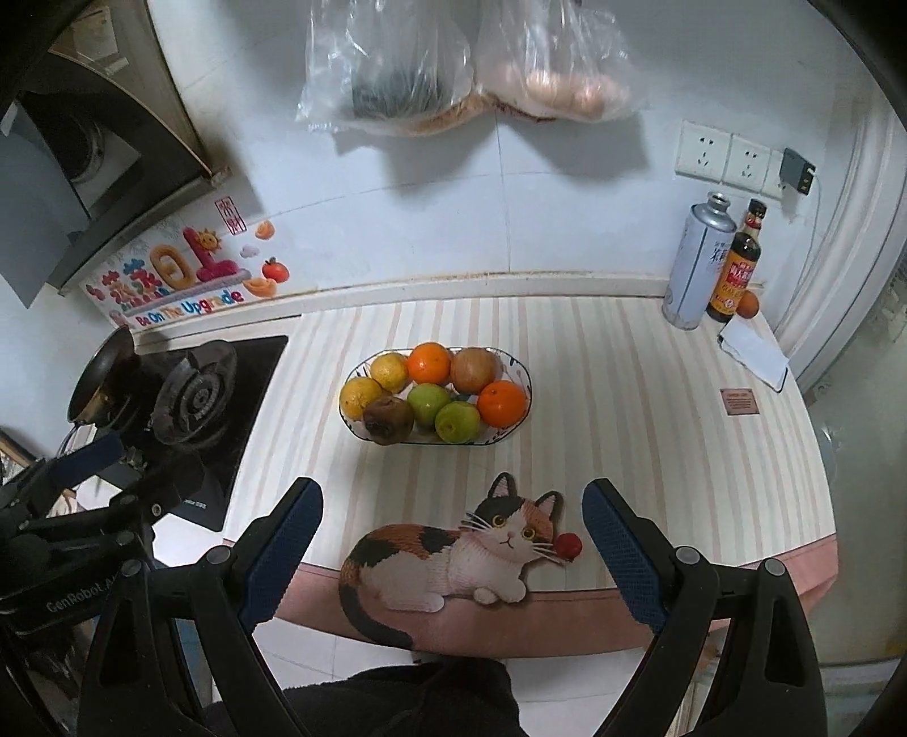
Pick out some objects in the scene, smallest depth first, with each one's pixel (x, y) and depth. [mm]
1. silver gas canister: [709, 231]; 360 mm
2. green fruit: [457, 422]; 419 mm
3. brown fruit: [388, 419]; 420 mm
4. orange fruit: [501, 403]; 430 mm
5. green fruit: [426, 400]; 450 mm
6. brown fruit: [472, 369]; 459 mm
7. yellow fruit: [357, 393]; 464 mm
8. orange fruit: [428, 362]; 482 mm
9. yellow fruit: [389, 370]; 491 mm
10. oval fruit plate: [513, 371]; 497 mm
11. black gas stove: [204, 401]; 572 mm

